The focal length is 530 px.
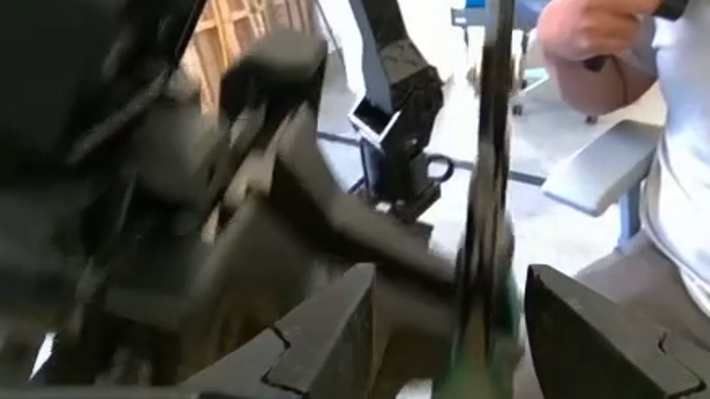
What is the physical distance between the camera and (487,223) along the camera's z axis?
9.9 cm

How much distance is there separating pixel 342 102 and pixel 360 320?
3.152 meters

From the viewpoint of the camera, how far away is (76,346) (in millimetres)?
107

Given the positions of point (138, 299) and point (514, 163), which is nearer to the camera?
point (138, 299)

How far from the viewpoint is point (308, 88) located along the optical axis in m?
0.179

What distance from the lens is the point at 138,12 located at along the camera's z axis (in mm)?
98

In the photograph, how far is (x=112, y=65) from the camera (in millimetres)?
102

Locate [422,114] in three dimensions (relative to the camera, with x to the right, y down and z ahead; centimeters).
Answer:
(6.6, -8.2, 50.5)

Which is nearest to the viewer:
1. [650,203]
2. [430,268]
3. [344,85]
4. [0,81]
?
[0,81]

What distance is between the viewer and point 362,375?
0.291 feet

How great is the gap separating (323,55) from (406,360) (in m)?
0.111

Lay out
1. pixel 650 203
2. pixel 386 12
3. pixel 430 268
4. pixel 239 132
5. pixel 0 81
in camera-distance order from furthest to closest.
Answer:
1. pixel 650 203
2. pixel 386 12
3. pixel 239 132
4. pixel 430 268
5. pixel 0 81

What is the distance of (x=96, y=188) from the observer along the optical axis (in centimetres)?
10.7

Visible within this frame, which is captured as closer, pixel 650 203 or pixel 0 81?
pixel 0 81

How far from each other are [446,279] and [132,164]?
7.9cm

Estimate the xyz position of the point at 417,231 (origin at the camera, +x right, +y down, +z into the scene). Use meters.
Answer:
(0.066, 0.033, 0.541)

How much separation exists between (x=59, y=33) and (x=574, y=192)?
0.655 m

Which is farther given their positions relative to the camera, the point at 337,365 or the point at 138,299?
the point at 138,299

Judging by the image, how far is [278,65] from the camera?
0.170 meters

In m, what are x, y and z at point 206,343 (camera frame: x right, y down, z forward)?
(-0.029, 0.028, 0.105)

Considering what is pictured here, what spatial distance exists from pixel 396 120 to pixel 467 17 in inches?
132.03

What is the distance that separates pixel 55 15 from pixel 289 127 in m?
0.067

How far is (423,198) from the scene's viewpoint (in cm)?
56.1
